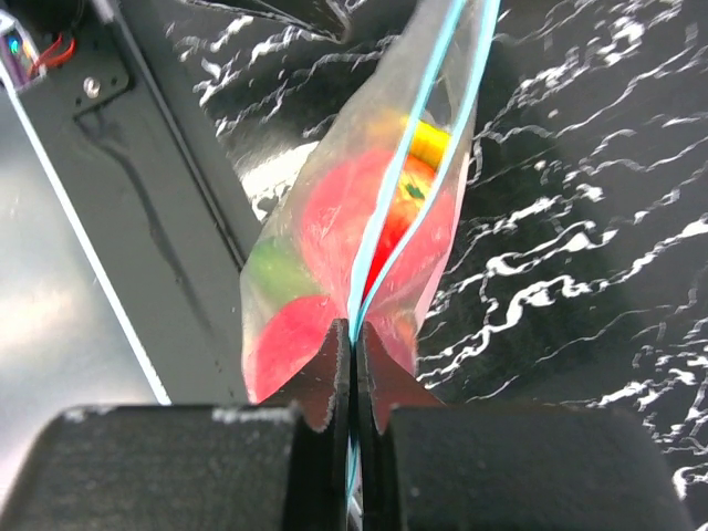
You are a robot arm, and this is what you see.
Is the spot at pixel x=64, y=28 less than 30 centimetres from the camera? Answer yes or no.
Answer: no
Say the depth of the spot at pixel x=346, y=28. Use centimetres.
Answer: 18.4
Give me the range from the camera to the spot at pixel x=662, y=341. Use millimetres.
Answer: 395
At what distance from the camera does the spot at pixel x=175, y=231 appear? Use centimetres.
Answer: 41.5
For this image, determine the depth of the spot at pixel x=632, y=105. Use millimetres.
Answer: 393
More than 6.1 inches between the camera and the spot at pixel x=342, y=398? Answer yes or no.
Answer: no
